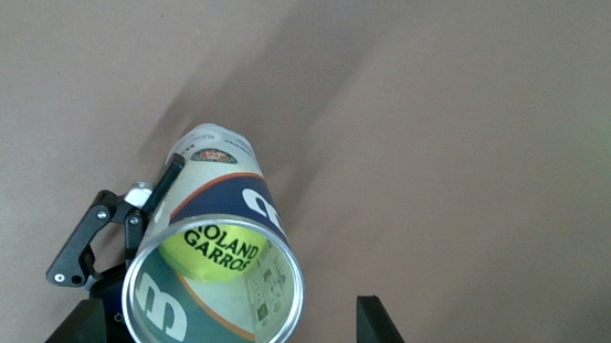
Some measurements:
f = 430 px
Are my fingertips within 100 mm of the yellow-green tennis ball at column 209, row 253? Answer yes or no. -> Yes.
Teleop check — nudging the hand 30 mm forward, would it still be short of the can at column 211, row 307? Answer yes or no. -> Yes.
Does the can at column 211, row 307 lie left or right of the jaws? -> Left.
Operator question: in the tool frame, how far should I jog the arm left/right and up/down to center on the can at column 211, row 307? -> 15 mm left and 33 mm down.
